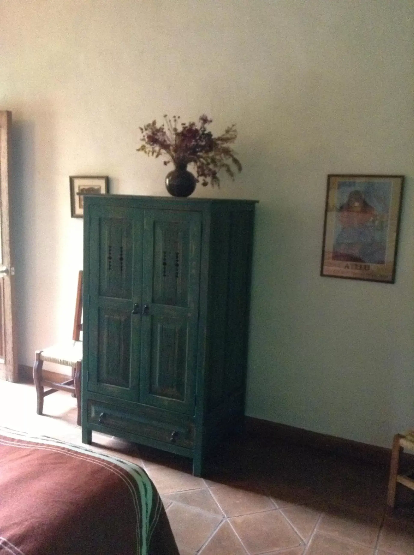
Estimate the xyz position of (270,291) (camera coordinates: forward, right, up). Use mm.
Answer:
(3232, 419, -91)

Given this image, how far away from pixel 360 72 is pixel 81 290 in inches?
94.7

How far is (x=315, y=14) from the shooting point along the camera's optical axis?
9.46 feet

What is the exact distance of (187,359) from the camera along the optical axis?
9.13 ft

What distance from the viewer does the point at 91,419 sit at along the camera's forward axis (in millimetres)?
3156

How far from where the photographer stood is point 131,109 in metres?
3.51

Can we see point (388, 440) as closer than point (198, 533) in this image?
No

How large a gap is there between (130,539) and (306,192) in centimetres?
218

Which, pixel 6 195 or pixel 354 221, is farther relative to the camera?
pixel 6 195

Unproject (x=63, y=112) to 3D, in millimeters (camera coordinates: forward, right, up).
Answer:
(3771, -1097, 1261)

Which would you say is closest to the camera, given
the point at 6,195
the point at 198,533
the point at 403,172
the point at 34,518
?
the point at 34,518

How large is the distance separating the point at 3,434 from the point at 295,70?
2529 mm

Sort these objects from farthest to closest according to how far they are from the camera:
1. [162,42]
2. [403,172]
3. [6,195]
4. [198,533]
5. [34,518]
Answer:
[6,195], [162,42], [403,172], [198,533], [34,518]

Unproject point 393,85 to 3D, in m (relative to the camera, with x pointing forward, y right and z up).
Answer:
(2.76, 1.05, 1.08)

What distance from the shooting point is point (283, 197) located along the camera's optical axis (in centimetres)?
312

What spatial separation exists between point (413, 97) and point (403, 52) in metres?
0.25

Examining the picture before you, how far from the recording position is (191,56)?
10.7 feet

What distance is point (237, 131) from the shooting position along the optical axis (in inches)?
126

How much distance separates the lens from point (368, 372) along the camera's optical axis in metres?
3.01

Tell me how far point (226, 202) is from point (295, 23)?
3.90 ft

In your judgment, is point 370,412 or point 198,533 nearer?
point 198,533

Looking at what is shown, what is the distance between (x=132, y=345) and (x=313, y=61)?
2.01 meters

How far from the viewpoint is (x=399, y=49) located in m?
2.72
